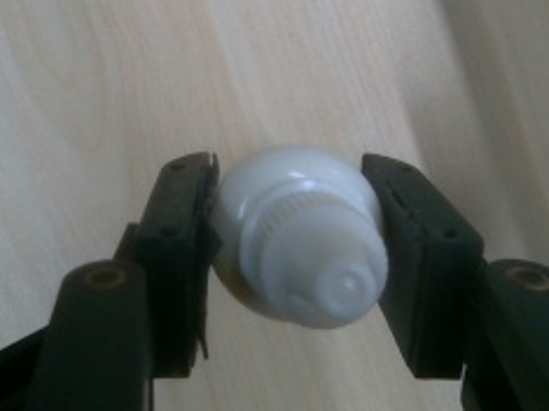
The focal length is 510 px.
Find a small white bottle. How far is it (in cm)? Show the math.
Location: (295, 216)
Endpoints: (223, 245), (379, 230)
Size in pixels = sqrt((379 - 223)**2 + (245 - 230)**2) = 157 px
Real size ~ 2.6 cm
Depth = focal length * real size / size in pixels = 510 * 2.6 / 157 = 8.4 cm
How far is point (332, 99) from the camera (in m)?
0.16
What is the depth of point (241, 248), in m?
0.08
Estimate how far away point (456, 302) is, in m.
0.07
